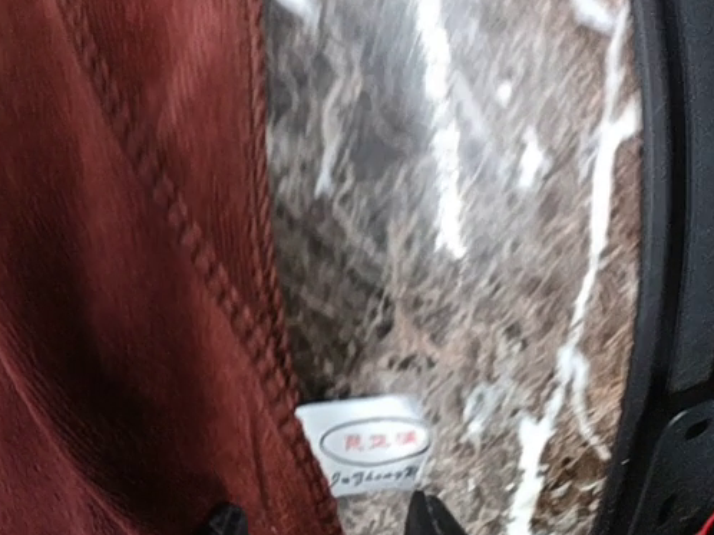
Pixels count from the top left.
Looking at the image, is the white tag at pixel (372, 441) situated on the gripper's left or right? Right
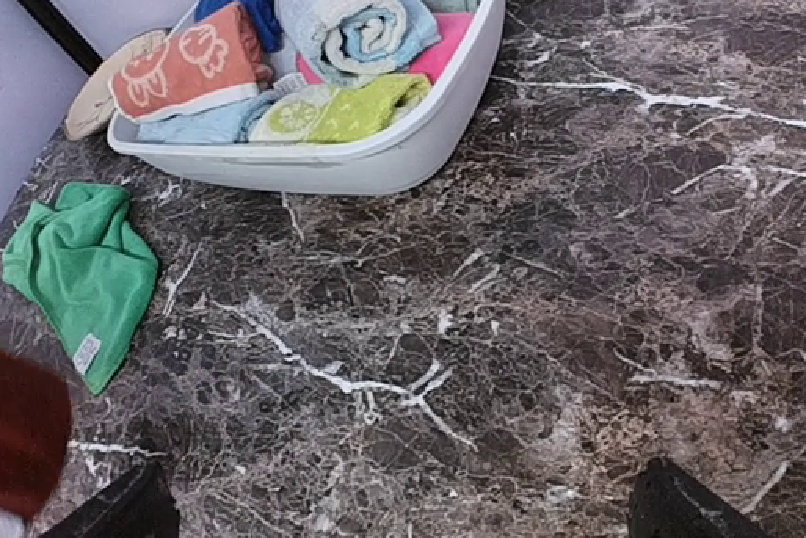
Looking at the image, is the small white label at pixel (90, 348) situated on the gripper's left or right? Left
